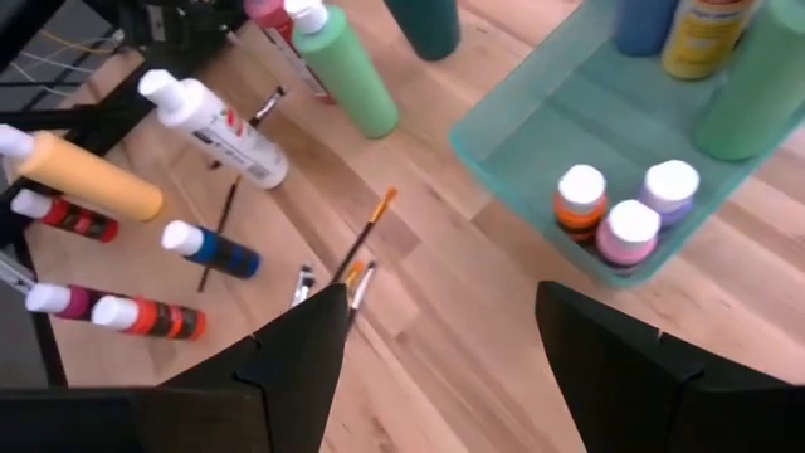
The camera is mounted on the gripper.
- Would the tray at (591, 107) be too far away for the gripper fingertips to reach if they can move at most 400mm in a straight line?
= no
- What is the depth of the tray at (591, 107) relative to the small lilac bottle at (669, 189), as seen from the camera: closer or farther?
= farther
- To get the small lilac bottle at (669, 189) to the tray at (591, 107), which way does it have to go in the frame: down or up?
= up
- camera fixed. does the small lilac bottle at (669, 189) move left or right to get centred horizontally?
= left
